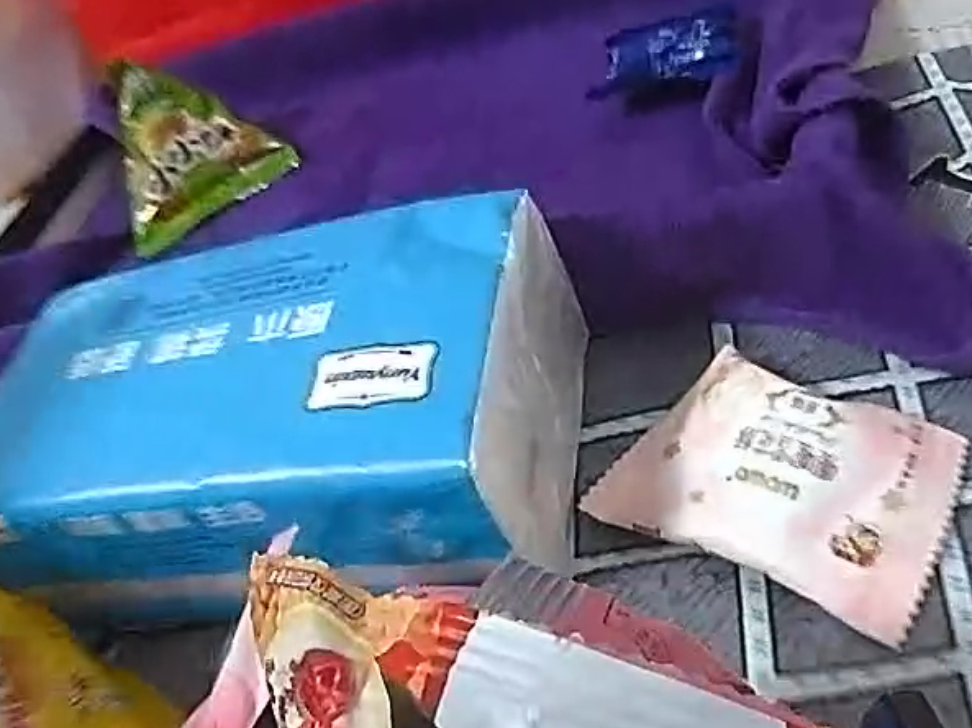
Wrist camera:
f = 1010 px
Question: A point further along the ray from the blue tissue pack past the pale pink sachet @ 779,481 lies on which side of the pale pink sachet @ 779,481, left or right?
A: right
B: left
Answer: A

Question: Placing cropped thumbnails of the pale pink sachet @ 779,481 and the blue tissue pack side by side in their original left-to-right order, which would be at the right end, the pale pink sachet @ 779,481 or the blue tissue pack?
A: the blue tissue pack
B: the pale pink sachet
Answer: B

Question: Measuring in pixels up from the bottom edge of the photo, is the green packet @ 189,153 at a greater height than the pale pink sachet @ 779,481?
A: no
B: yes
Answer: B

Question: If you ran np.flipud on the photo, which side would the green packet @ 189,153 appear on, left or right?
A: right
B: left
Answer: B

